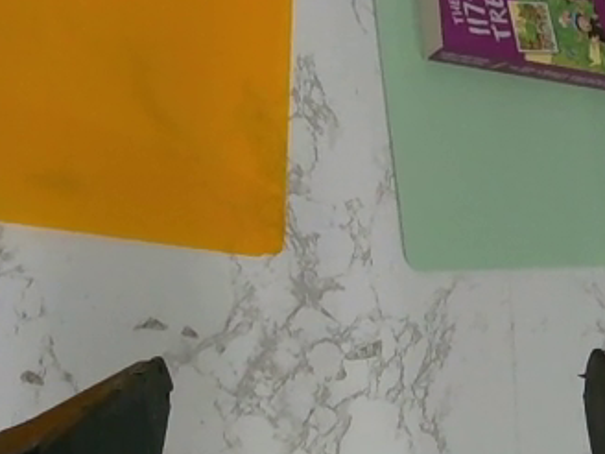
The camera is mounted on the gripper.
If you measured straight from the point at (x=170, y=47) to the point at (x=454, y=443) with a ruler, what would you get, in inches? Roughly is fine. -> ~11 inches
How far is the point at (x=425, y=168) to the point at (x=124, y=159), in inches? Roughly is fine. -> ~8 inches
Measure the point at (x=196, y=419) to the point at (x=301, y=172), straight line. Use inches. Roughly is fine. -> ~6 inches
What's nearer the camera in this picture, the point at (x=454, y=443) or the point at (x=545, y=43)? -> The point at (x=454, y=443)
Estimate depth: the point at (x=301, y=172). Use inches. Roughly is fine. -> ~17 inches
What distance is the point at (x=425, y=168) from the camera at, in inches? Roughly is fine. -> ~19 inches
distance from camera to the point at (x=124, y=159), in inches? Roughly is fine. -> ~16 inches
